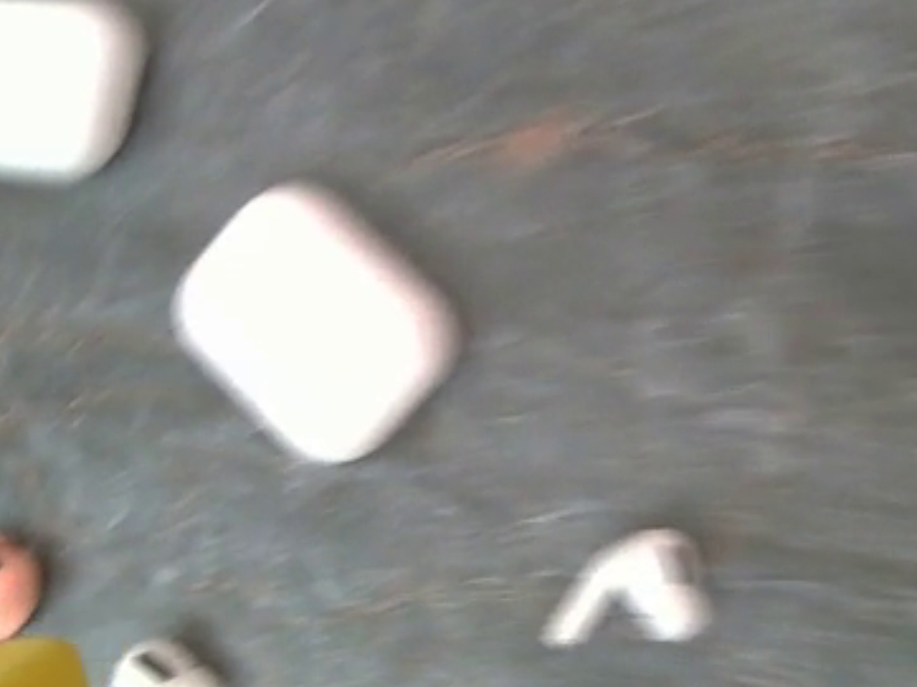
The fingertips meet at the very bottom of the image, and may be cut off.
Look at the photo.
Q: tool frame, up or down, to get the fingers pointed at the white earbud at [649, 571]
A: Down.
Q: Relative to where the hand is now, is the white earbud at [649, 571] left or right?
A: Right.
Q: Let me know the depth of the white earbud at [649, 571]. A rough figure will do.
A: 20 centimeters.
